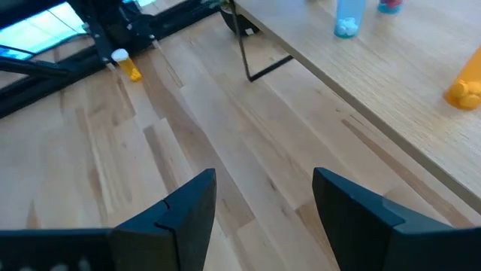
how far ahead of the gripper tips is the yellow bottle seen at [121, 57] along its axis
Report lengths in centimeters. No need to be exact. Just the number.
37
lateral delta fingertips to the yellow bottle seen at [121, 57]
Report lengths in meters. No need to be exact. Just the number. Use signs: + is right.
-0.24
